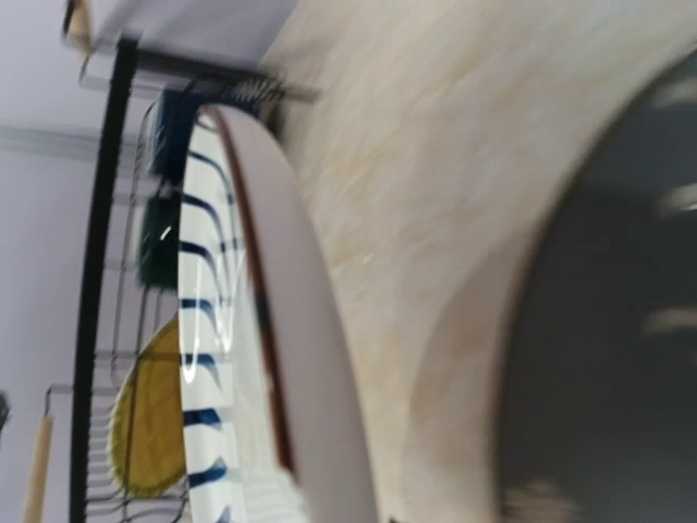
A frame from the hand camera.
**Quick one: depth of the spot at (610, 224) in m? Round it. Return JSON.**
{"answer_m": 0.15}

**Range to the spot at (672, 156) in m? Round it. Return JSON.**
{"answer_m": 0.13}

**From the camera, how far is the spot at (37, 438) in m? Round it. Return JSON.**
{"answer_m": 0.59}

